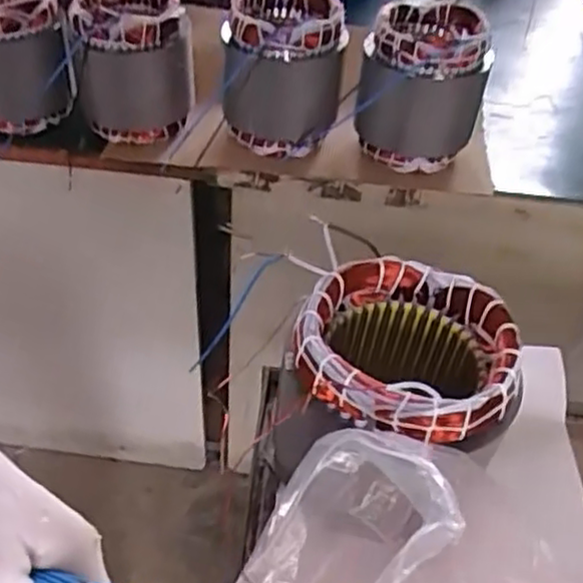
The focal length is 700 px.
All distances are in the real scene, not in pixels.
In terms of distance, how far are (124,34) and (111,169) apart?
17.5 centimetres

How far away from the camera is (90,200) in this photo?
104.0cm

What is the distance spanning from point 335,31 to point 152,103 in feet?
0.815

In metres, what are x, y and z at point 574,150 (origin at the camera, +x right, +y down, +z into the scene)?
(0.419, -0.202, 1.116)

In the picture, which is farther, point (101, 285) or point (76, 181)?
point (101, 285)

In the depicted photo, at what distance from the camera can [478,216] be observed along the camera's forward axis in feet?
3.365

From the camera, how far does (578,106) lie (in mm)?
1277

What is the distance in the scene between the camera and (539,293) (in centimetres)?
122.2

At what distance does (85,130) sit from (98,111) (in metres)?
0.051

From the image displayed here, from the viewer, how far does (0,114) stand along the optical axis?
38.53 inches

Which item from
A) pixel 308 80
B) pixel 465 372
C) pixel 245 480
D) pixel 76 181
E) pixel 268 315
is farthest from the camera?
pixel 245 480

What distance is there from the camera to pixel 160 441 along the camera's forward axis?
1.455 m

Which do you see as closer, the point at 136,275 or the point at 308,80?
the point at 308,80

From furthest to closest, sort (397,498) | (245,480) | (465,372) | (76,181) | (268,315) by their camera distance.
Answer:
(245,480) → (268,315) → (76,181) → (465,372) → (397,498)

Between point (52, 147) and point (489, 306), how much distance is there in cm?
71.9

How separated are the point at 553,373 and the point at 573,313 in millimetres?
671

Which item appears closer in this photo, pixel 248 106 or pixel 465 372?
pixel 465 372

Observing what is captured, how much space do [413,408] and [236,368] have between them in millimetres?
859

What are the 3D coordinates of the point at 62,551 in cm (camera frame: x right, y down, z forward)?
(-10.7, 12.1, 30.5)

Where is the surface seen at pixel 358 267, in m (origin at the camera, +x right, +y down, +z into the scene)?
(0.045, -0.015, 0.495)

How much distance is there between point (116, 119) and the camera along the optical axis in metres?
0.972

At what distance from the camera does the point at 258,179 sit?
98.5 cm

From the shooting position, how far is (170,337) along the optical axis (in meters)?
1.248
